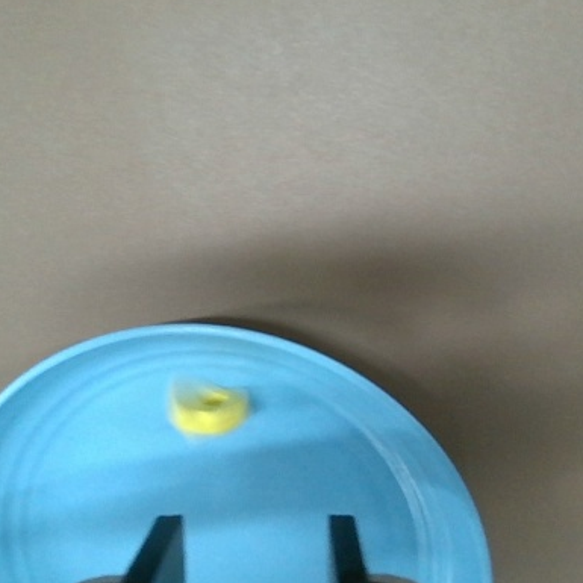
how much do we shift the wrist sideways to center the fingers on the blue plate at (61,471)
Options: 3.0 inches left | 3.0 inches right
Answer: 3.0 inches left
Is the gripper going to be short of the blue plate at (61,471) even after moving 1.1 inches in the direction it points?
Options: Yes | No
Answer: Yes
